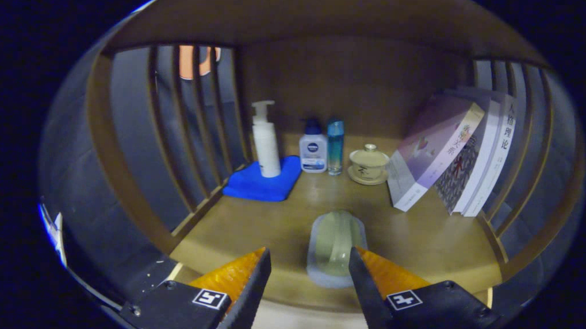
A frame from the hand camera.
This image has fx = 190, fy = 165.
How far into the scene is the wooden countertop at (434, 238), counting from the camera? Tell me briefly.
18.9 centimeters, roughly.
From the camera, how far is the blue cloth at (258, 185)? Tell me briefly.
Roughly 34.4 centimeters.
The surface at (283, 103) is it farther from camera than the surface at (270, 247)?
yep
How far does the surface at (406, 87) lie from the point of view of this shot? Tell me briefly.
Roughly 28.9 centimeters.
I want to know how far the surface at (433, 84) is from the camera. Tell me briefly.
It's about 26.0 centimeters away.
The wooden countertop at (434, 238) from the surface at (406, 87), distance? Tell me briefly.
Just about 32.3 centimeters.
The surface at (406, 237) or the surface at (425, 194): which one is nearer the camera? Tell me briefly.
Should be the surface at (406, 237).
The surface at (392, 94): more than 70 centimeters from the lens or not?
nope
